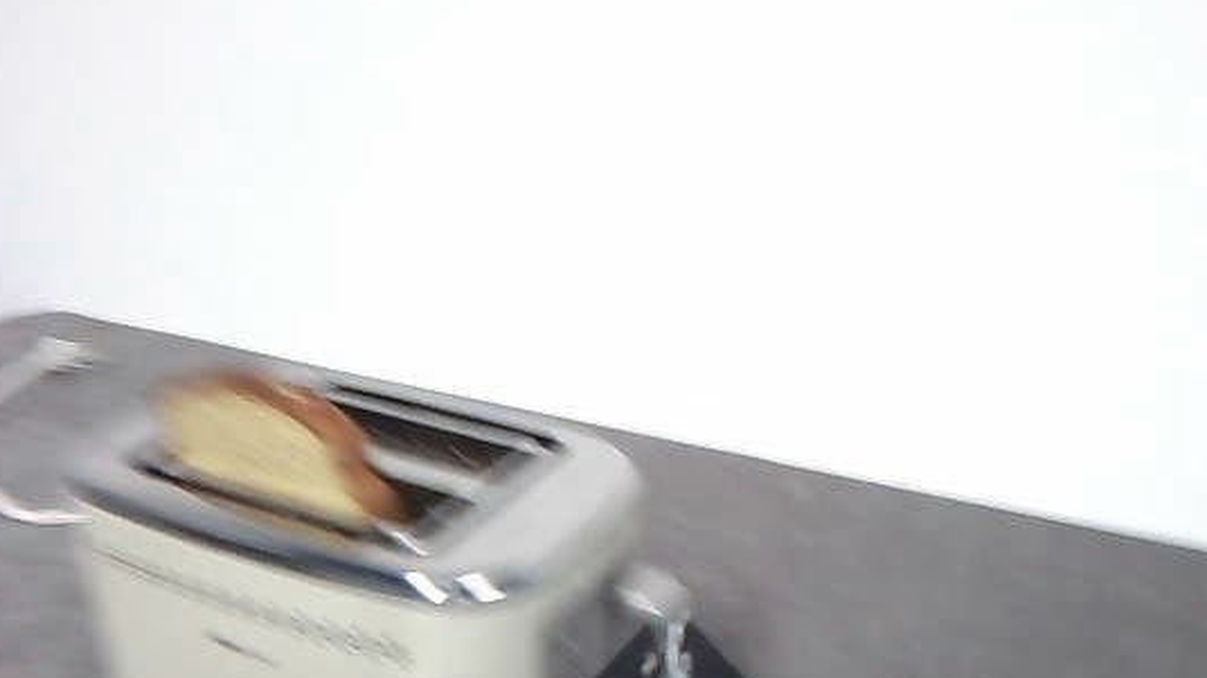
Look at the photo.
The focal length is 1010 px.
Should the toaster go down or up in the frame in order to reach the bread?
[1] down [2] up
2
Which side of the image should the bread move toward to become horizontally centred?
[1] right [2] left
1
